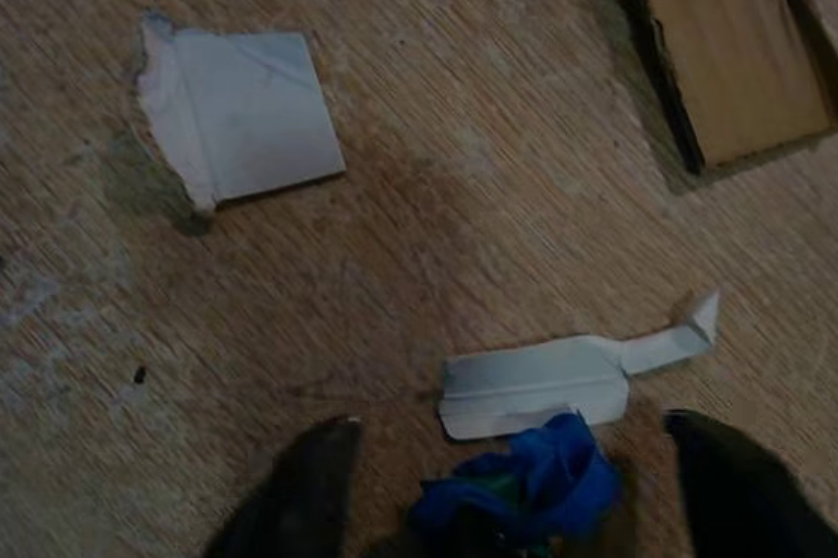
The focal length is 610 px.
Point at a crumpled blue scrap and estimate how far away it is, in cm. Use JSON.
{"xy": [530, 475], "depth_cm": 10.4}
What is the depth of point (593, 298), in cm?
12.7
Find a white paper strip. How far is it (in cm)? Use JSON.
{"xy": [558, 380], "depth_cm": 12.0}
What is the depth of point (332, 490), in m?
0.09
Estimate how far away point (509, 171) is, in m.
0.13
